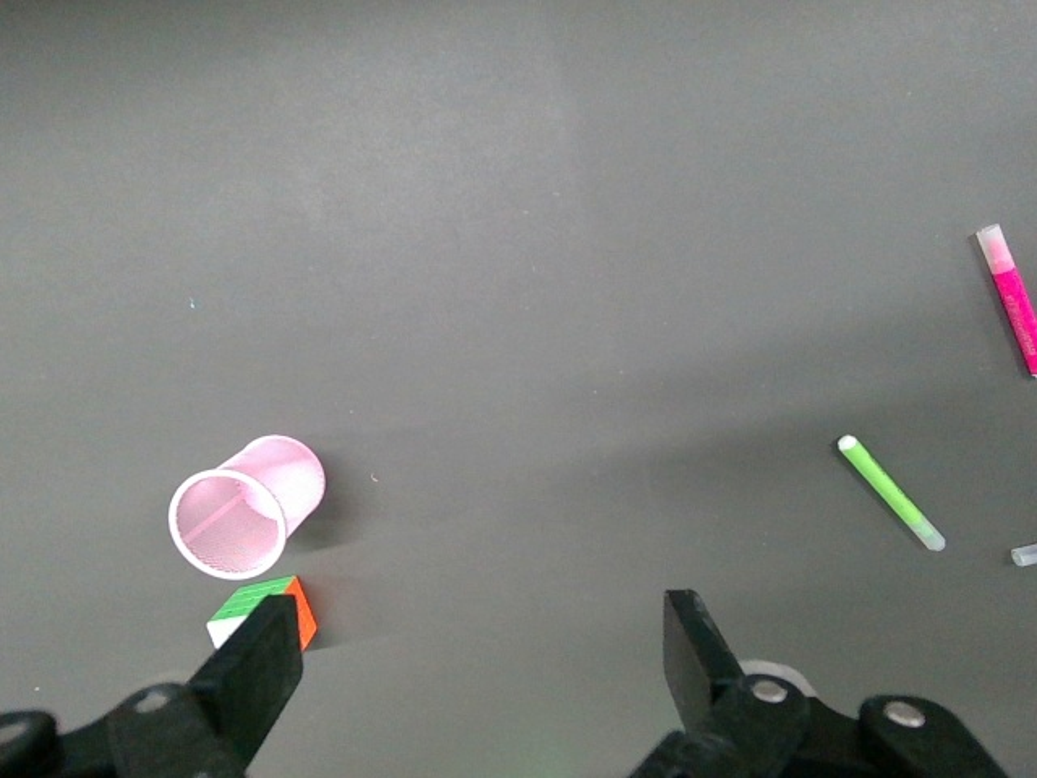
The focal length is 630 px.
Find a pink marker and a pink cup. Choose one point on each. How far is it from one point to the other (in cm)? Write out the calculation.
Pink marker: pixel (992, 239), depth ≈ 47.5 cm
Pink cup: pixel (235, 511), depth ≈ 53.3 cm
Offset across the image ≈ 64.2 cm
Depth offset = 53.3 - 47.5 = 5.8 cm
Total distance = √(offset across the image² + depth offset²) = √(64.2² + 5.8²) = 64.5 cm
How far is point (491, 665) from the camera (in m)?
0.599
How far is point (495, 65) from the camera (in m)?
0.468
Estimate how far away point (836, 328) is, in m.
0.501
